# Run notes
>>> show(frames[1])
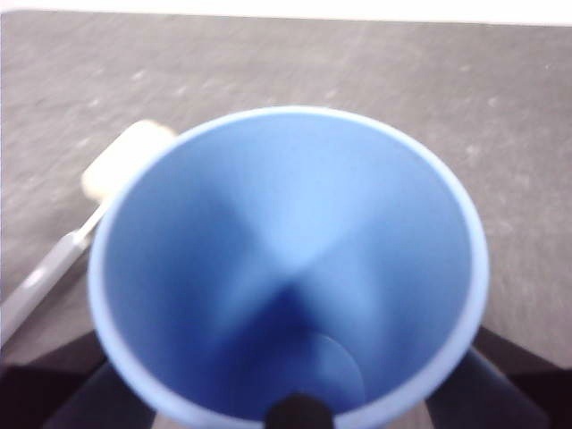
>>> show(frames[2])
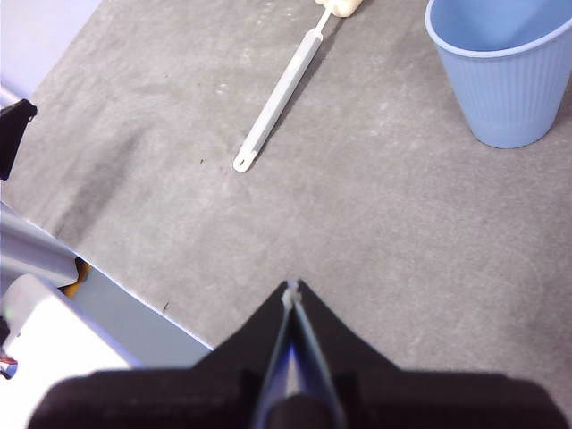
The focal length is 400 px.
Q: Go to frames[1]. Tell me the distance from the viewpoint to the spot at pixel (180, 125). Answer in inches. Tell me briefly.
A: Approximately 16.9 inches.
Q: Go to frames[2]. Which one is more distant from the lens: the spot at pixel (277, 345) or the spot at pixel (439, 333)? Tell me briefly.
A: The spot at pixel (439, 333), by depth.
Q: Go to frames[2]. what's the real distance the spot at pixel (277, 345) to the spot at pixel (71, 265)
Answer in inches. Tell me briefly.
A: I'd say 67.8 inches.
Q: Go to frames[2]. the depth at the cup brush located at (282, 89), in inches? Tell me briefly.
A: The camera is 15.6 inches from the cup brush located at (282, 89).
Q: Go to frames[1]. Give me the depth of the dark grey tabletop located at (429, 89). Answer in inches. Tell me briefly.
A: Somewhere near 17.0 inches.
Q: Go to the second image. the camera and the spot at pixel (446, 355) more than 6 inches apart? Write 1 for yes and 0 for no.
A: 1
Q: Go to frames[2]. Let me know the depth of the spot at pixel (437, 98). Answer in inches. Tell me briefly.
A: Close to 13.1 inches.
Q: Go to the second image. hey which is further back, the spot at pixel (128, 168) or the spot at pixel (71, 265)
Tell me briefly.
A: The farther one is the spot at pixel (71, 265).
